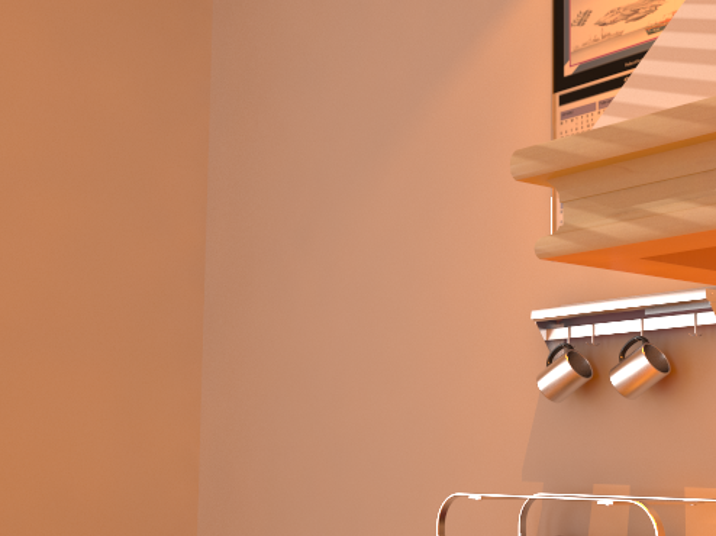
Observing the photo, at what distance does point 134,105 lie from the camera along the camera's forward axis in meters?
3.49

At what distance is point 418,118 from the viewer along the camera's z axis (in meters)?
2.85

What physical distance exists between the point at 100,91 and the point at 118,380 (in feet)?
2.51

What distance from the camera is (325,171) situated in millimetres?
3127

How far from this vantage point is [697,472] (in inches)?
83.8

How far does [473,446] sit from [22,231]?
1354 mm

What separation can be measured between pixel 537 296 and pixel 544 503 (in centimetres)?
40

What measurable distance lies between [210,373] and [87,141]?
0.70m

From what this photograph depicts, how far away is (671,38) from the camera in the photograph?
151 cm

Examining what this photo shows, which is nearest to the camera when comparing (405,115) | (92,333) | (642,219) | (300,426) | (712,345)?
(642,219)

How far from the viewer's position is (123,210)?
3.44 m

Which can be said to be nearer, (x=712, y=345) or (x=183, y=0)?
(x=712, y=345)

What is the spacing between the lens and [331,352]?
303 centimetres

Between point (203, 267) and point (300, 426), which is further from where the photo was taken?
point (203, 267)

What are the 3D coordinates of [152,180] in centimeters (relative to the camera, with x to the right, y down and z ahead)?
(-55, -24, 350)

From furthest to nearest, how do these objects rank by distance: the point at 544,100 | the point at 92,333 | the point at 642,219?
the point at 92,333
the point at 544,100
the point at 642,219

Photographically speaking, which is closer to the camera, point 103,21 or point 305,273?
point 305,273

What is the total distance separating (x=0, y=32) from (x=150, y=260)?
2.27 feet

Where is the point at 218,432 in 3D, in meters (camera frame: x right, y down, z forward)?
(-0.37, 0.44, 3.42)

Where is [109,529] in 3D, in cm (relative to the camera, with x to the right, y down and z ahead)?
(-64, 68, 330)

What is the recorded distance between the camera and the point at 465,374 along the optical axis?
104 inches

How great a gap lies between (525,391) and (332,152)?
900mm

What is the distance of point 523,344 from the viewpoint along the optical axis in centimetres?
250
